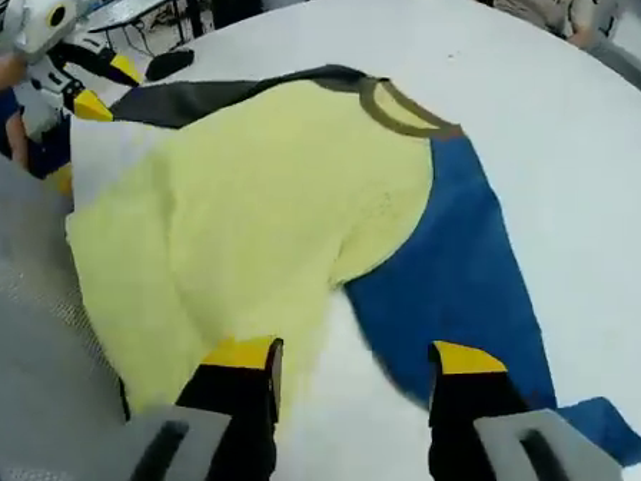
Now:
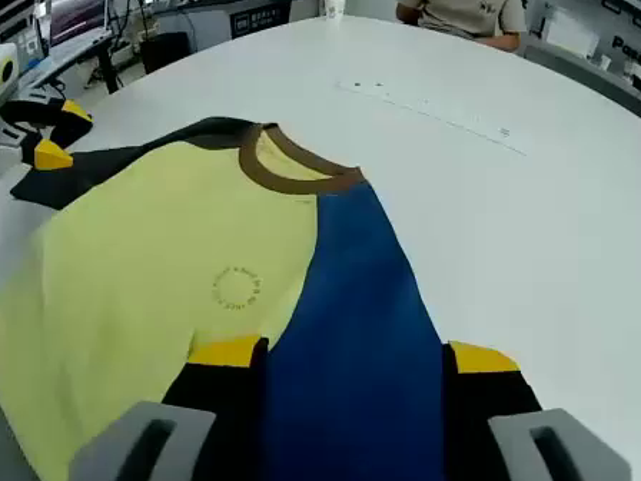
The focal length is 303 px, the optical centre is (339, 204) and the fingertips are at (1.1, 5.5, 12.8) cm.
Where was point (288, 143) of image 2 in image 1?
[401, 96]
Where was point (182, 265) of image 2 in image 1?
[319, 179]
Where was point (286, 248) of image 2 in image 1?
[408, 176]
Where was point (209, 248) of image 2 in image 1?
[344, 168]
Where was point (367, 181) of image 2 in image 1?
[466, 135]
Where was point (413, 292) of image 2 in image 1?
[500, 223]
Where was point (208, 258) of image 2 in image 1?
[341, 177]
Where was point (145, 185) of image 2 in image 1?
[273, 113]
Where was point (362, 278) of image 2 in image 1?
[467, 205]
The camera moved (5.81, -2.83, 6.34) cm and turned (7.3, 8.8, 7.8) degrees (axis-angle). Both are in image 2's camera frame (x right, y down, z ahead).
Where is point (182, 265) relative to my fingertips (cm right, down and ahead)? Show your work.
Same point in image 1: (319, 179)
Lens distortion: too large to triangulate
Depth: about 20.2 cm
Right of the camera: about -11.8 cm
Down from the camera: about 4.6 cm
Offset = (right, down, depth) - fingertips = (-11.8, 4.6, 20.2) - (1.1, 5.5, 12.8) = (-12.9, -0.9, 7.4) cm
If I closed now, would that point be between the fingertips? no
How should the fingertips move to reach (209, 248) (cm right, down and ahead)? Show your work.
Same point in image 1: (344, 168)
Lens distortion: too large to triangulate
Depth: about 21.3 cm
Right of the camera: about -9.9 cm
Down from the camera: about 3.3 cm
Offset = (right, down, depth) - fingertips = (-9.9, 3.3, 21.3) - (1.1, 5.5, 12.8) = (-11.0, -2.2, 8.5) cm
If I closed now, would that point be between the fingertips? no
